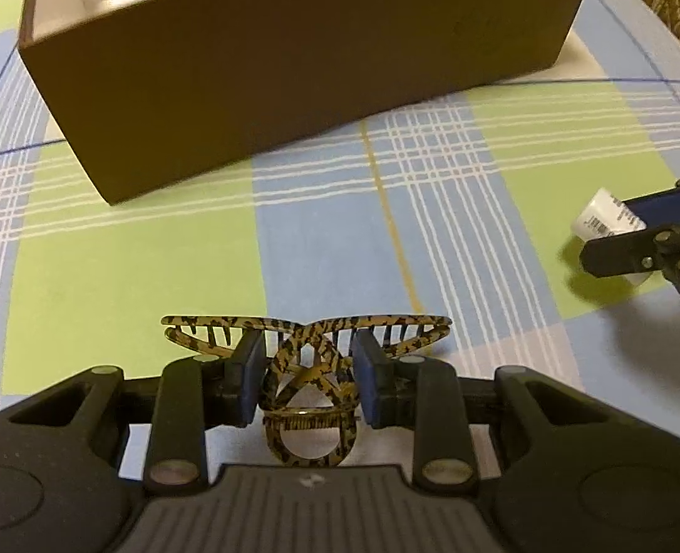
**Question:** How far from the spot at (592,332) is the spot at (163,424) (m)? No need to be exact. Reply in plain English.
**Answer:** Close to 0.22 meters.

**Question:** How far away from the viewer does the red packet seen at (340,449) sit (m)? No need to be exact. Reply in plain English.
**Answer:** I can't tell, because I don't see any red packet.

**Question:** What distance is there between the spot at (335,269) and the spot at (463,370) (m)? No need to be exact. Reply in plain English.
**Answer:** It's about 0.08 meters.

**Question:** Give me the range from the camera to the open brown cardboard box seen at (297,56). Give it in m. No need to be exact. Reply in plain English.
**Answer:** The camera is 0.21 meters from the open brown cardboard box seen at (297,56).

